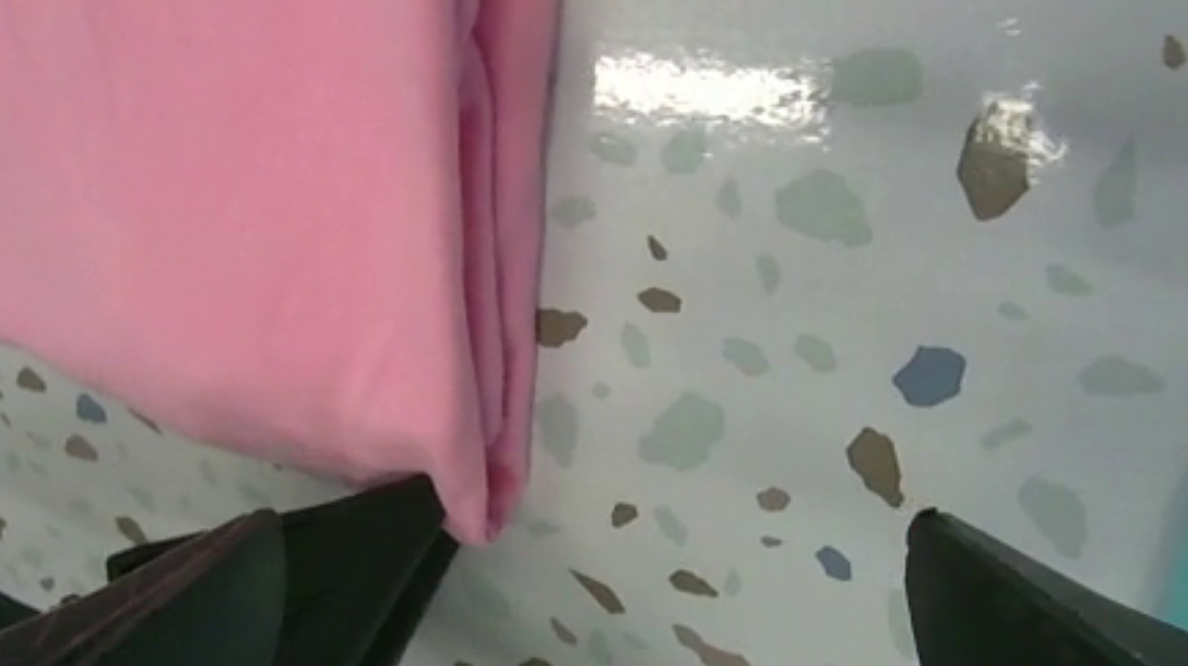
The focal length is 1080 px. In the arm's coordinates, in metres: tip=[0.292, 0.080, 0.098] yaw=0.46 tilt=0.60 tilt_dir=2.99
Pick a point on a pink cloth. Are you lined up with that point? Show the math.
Pink cloth: at (193, 1)
Going straight down, the gripper lands at: (821, 286)
Error right in the picture ≈ -0.144 m
Error up in the picture ≈ 0.046 m
Picture right, in the arm's axes = (cos(yaw), sin(yaw)) = (cos(0.46), sin(0.46)) = (0.896, 0.444)
Picture up, in the arm's axes = (-sin(yaw), cos(yaw)) = (-0.444, 0.896)
Move = error right · picture right + error up · picture up = -0.144 · (0.896, 0.444) + 0.046 · (-0.444, 0.896) = (-0.149, -0.023) m
Goal = tip + move = (0.292, 0.080) + (-0.149, -0.023) = (0.143, 0.057) m
Distance to move = √((-0.149)² + (-0.023)²) = 0.151 m
Lined up (within 0.02 m)? 0.151 ≥ 0.02, so no
